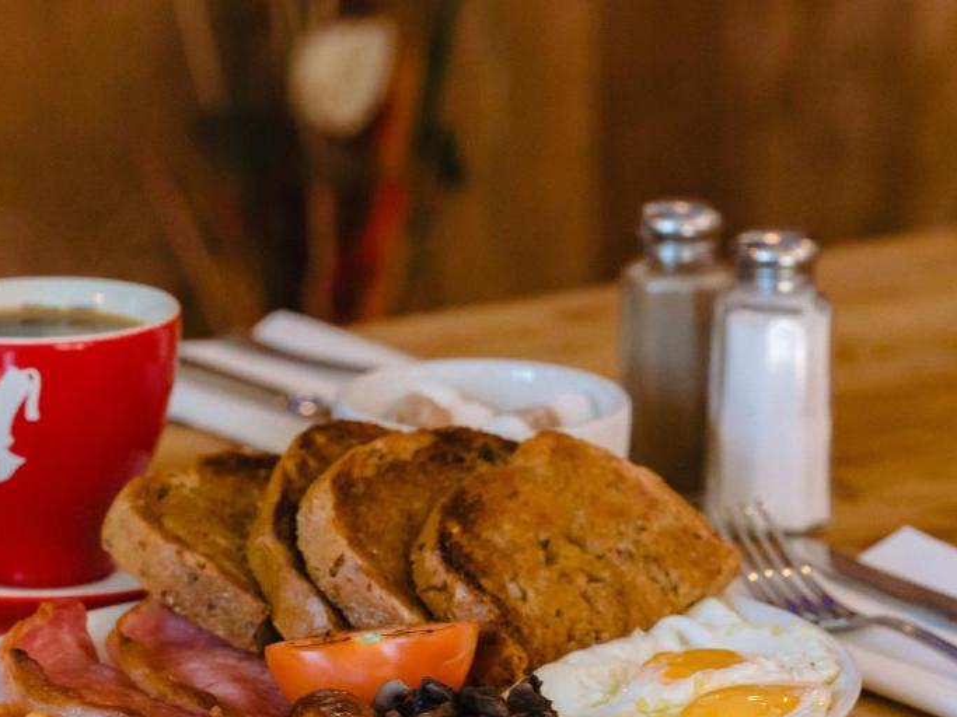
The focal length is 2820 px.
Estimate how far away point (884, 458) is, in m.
1.134
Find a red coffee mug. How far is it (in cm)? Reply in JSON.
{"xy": [17, 415], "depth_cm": 94.3}
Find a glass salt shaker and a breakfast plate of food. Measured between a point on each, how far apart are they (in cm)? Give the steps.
Glass salt shaker: pixel (772, 384), depth ≈ 104.1 cm
Breakfast plate of food: pixel (367, 671), depth ≈ 80.9 cm
Difference across the image ≈ 17.4 cm
Depth difference = 104.1 - 80.9 = 23.2 cm
Straight-line distance = √(difference across the image² + depth difference²) = √(17.4² + 23.2²) = 29.0 cm
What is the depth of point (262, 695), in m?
0.849
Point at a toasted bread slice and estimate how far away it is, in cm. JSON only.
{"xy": [563, 552], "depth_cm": 89.2}
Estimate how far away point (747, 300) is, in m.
1.045
